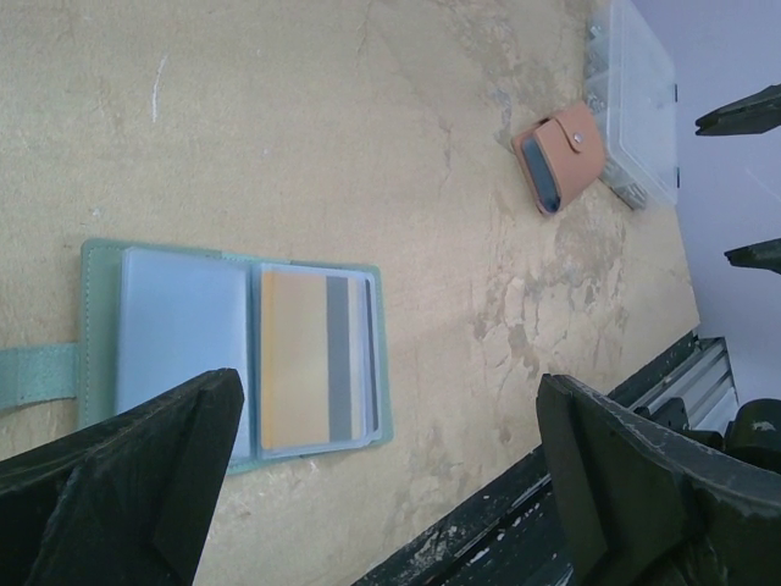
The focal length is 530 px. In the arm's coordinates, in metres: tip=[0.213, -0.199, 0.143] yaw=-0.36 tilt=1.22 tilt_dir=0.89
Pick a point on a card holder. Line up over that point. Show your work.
Card holder: pixel (60, 371)
Where the gripper would land: (205, 402)
Error right in the picture ≈ -0.061 m
Error up in the picture ≈ 0.009 m
Picture right, in the arm's axes = (cos(yaw), sin(yaw)) = (cos(-0.36), sin(-0.36)) = (0.936, -0.352)
Picture up, in the arm's axes = (-sin(yaw), cos(yaw)) = (0.352, 0.936)
Move = error right * picture right + error up * picture up = -0.061 * (0.936, -0.352) + 0.009 * (0.352, 0.936) = (-0.054, 0.030) m
Goal = tip + move = (0.213, -0.199) + (-0.054, 0.030) = (0.159, -0.169) m
Length of the move = sqrt((-0.054)^2 + 0.030^2) = 0.062 m
Already lined up (within 0.02 m)? 0.062 >= 0.02, so no
